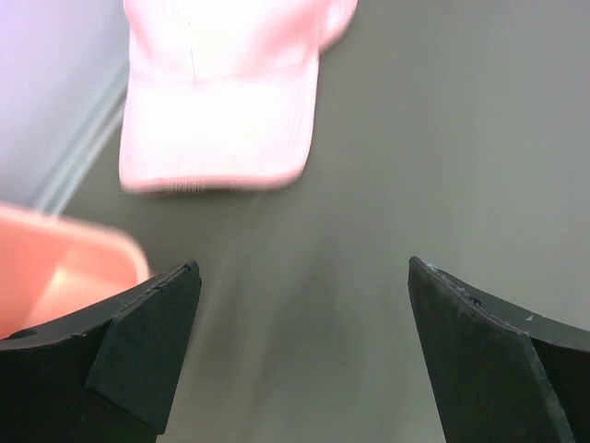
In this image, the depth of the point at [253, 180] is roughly 234 millimeters.
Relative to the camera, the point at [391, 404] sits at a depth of 198 millimeters.
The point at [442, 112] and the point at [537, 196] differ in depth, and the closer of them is the point at [537, 196].
